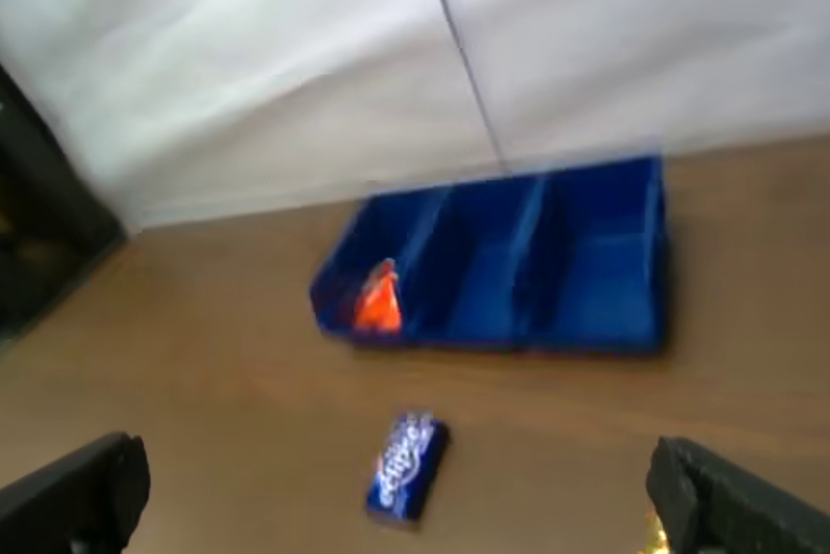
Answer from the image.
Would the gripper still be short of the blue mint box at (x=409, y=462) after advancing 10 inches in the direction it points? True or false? false
